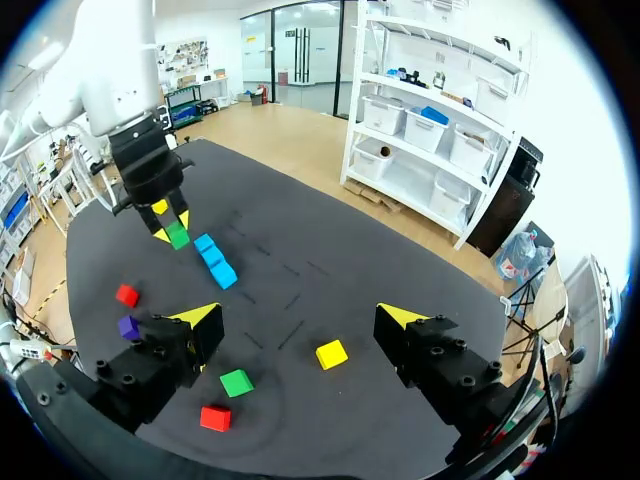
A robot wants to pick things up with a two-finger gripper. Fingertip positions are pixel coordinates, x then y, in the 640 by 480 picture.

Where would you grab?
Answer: [[312, 364], [347, 349]]

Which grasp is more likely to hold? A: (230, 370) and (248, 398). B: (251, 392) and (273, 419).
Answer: A

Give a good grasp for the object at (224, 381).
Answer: [[222, 390], [257, 376]]

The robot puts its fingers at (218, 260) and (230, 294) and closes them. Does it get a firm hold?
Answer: No

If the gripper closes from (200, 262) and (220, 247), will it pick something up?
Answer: Yes

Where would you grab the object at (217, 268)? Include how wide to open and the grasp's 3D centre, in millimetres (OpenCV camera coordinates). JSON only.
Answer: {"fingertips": [[204, 270], [228, 255]], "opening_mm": 53, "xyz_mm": [-160, 54, 350]}

